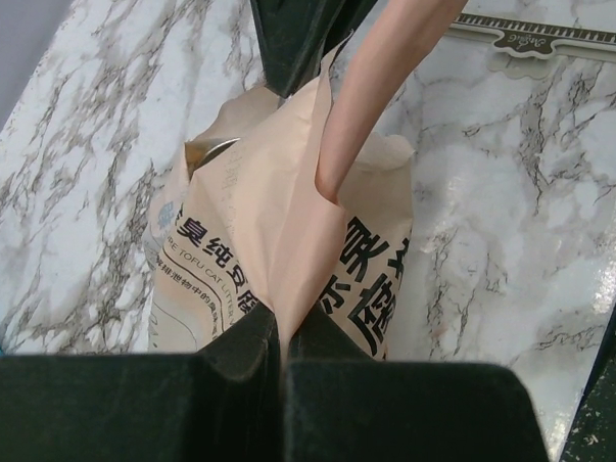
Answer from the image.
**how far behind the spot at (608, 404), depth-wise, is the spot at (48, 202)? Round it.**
9 inches

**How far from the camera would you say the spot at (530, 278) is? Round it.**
11 inches

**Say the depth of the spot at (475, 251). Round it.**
11 inches

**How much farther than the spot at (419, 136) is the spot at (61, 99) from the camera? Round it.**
7 inches

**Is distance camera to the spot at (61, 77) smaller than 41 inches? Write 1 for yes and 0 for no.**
1

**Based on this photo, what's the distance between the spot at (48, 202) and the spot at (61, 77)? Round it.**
7 inches

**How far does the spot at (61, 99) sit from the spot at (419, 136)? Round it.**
18 inches

